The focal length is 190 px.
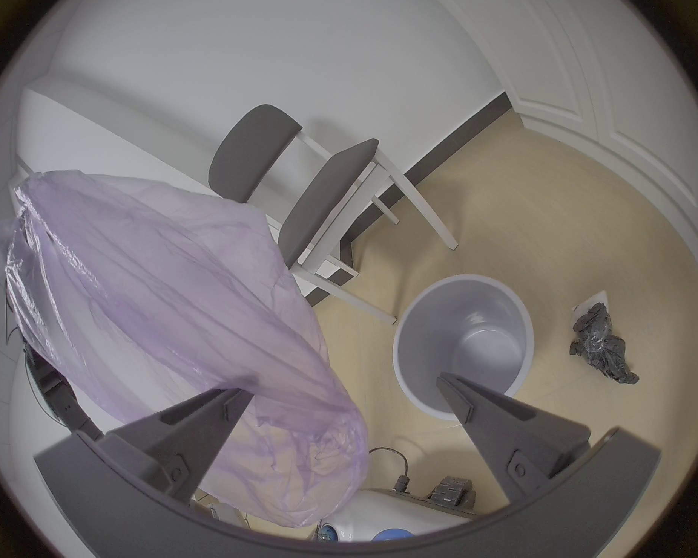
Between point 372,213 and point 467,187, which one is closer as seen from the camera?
point 467,187

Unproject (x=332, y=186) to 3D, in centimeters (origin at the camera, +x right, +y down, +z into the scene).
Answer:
(-3.6, -21.0, 41.6)

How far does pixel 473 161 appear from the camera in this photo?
69.0 centimetres

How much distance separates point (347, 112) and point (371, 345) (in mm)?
964

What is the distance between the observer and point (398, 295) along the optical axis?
0.720 meters

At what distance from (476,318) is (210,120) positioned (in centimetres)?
124.4

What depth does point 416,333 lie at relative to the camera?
37.4cm

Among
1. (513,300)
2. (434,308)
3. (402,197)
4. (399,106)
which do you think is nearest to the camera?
(513,300)

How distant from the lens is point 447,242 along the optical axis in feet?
1.960

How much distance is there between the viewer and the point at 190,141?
64.6 centimetres

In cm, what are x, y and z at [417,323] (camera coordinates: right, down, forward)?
(13.7, 8.9, 37.1)

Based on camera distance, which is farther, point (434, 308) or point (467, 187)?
point (467, 187)

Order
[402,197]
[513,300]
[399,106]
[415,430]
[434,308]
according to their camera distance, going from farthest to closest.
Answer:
1. [402,197]
2. [399,106]
3. [415,430]
4. [434,308]
5. [513,300]

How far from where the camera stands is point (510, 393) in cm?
17.6

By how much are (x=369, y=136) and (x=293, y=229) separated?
621 millimetres

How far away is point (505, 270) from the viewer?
1.471 feet

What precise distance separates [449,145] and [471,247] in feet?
1.951

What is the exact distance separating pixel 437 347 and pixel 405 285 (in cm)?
32.6

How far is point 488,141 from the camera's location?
2.150 ft

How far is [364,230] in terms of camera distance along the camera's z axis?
1119 millimetres

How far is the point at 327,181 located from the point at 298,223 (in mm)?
136

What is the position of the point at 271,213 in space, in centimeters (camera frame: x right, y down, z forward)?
(-33.7, -28.7, 79.4)

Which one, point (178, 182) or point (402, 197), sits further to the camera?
point (402, 197)
